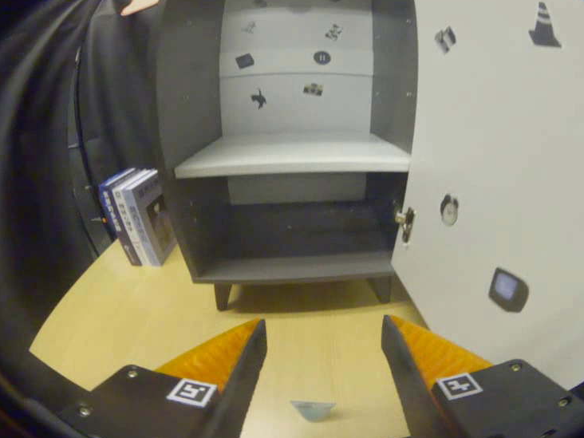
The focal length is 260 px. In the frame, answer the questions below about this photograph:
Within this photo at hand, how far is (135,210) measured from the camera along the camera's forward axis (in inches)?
21.10

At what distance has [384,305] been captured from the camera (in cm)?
46.8

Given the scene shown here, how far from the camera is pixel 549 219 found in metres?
0.11

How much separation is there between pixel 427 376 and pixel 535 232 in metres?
0.15

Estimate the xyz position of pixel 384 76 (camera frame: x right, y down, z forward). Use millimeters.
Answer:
(175, -328, 426)

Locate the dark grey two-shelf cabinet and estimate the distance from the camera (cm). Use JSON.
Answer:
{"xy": [190, 84], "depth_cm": 35.4}

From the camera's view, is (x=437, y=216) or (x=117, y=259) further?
(x=117, y=259)

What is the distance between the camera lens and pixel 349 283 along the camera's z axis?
53.1 centimetres

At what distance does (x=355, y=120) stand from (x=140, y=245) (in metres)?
0.63

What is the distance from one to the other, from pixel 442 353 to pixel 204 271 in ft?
1.30

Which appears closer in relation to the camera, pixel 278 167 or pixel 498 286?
pixel 498 286

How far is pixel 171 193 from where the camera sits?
332 mm

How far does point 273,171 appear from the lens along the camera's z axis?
0.34 m

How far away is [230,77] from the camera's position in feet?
1.66

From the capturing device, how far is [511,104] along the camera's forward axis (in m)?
0.13

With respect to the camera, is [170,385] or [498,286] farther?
[498,286]

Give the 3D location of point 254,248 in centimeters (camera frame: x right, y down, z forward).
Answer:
(-7.1, 6.2, 48.0)

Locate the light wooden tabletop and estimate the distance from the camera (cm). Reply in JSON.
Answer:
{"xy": [125, 315], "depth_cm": 45.3}

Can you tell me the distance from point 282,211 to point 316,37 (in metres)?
0.48
